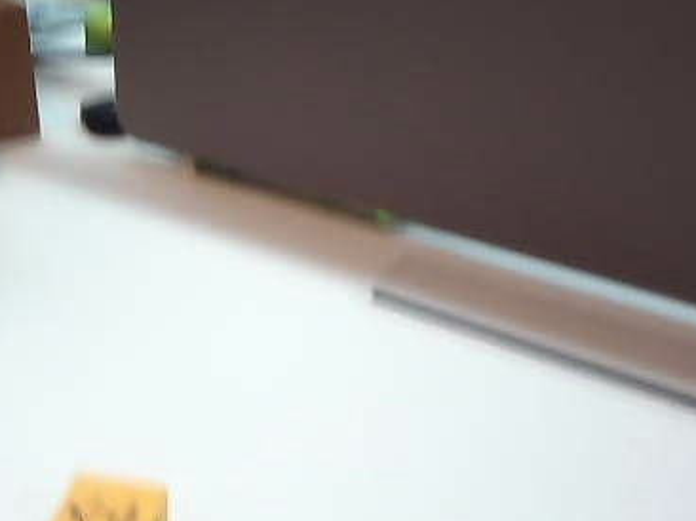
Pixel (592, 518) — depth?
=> Approximately 584 mm.
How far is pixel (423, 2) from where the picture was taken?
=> Approximately 782 mm.
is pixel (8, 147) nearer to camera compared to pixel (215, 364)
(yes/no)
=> No.
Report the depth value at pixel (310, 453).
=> Approximately 610 mm.
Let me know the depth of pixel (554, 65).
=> Approximately 751 mm.
